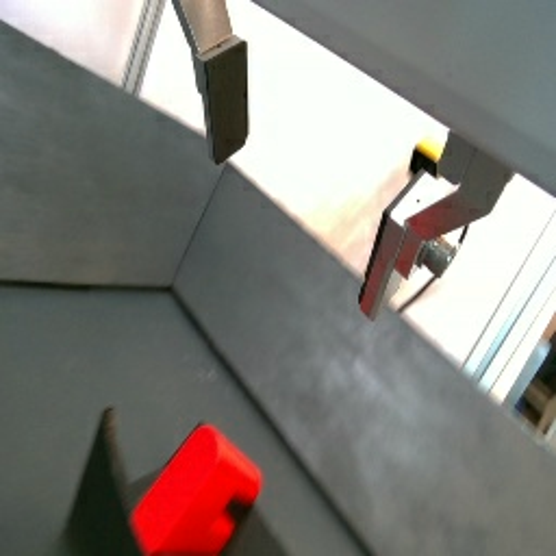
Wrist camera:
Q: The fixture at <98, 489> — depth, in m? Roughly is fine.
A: 0.20m
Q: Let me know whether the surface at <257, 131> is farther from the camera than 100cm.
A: no
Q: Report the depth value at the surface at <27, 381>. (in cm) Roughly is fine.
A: 28cm
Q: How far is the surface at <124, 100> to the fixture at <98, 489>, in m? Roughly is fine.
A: 0.40m
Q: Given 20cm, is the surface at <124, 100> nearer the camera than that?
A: no
